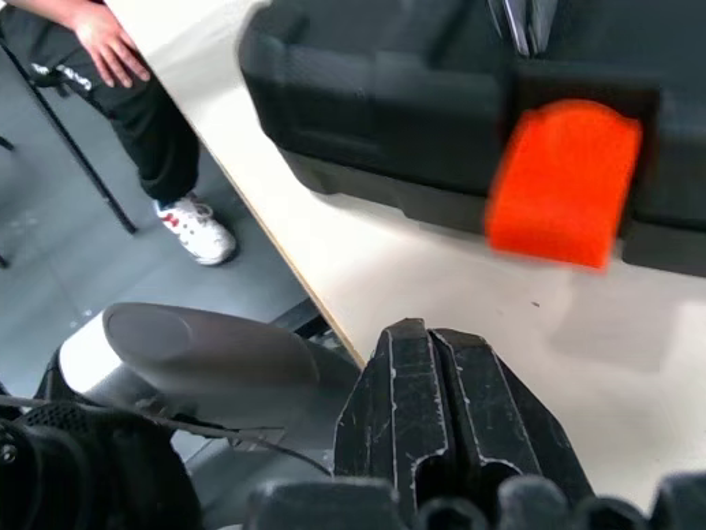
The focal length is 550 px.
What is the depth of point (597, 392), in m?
0.162
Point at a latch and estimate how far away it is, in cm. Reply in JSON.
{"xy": [564, 179], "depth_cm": 12.1}
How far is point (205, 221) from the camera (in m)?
1.187
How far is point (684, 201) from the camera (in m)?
0.135
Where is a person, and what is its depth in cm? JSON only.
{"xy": [112, 82], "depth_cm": 92.4}
